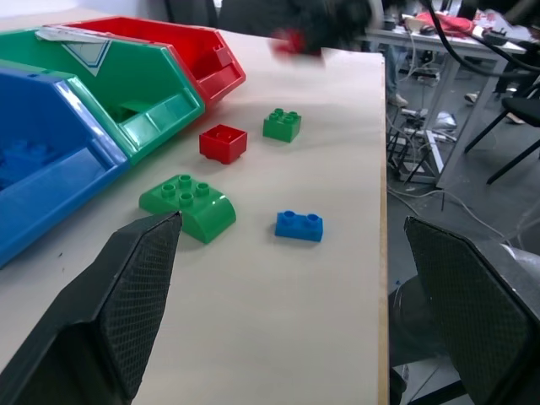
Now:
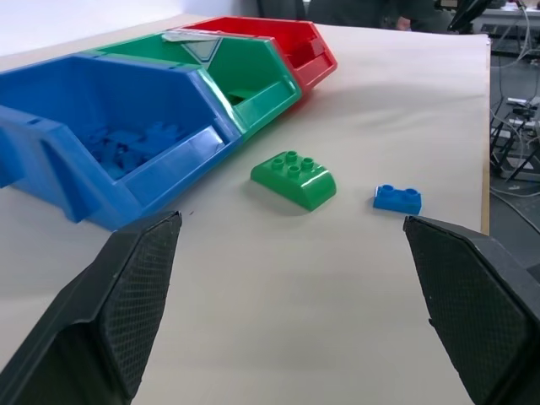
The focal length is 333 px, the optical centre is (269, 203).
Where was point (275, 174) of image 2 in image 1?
[165, 202]
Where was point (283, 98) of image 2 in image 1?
[183, 113]
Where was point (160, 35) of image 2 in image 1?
[33, 32]
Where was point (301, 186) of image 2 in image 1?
[194, 217]
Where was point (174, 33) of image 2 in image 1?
[52, 30]
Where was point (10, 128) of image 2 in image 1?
out of view
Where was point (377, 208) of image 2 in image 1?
[280, 236]
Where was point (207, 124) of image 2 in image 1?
[81, 145]
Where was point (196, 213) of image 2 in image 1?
[68, 253]
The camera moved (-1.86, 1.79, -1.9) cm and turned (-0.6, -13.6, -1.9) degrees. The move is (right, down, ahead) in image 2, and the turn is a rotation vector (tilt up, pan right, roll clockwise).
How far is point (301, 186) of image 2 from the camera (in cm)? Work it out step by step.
Same point in image 1: (194, 217)
Lens distortion: small
With the camera's turn undone = (194, 217) rotated by (0.6, 13.6, 1.9) degrees = (274, 212)
Disparity in x = 274 − 301 = -27 px
Pixels from centre = 274 − 269 = 5 px
Depth = (focal length × move right − pixels from centre × move ahead) / disparity = (333 × (-1.86) − 5 × (-1.9)) / (-27) = (-619.38 − (-9.5)) / (-27) = -609.88 / (-27) = 22.6 cm
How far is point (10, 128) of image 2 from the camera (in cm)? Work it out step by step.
Same point in image 1: out of view, so can't triangulate
Estimated depth ≈ 19.6 cm
